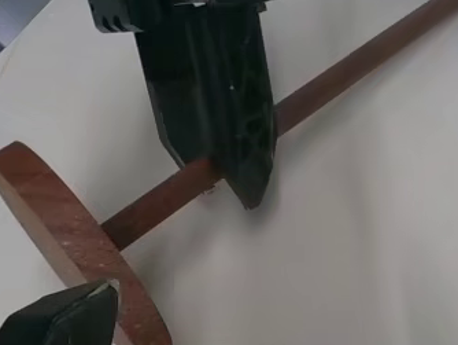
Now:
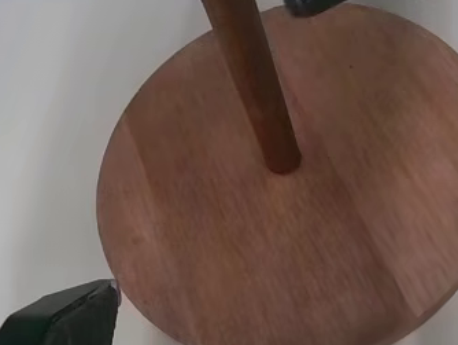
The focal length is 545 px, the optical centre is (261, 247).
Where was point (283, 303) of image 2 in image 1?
out of view
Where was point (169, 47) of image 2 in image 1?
out of view
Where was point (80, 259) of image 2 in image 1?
out of view
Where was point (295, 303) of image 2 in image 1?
out of view
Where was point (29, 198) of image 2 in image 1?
out of view
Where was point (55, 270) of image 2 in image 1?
out of view
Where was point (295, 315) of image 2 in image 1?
out of view
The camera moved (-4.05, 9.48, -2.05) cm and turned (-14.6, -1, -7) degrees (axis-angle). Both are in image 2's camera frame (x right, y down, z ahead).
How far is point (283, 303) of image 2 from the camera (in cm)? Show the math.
Same point in image 1: out of view, so can't triangulate
Estimated depth ≈ 16.9 cm
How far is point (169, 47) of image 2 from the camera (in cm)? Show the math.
Same point in image 1: out of view, so can't triangulate
Estimated depth ≈ 23.8 cm
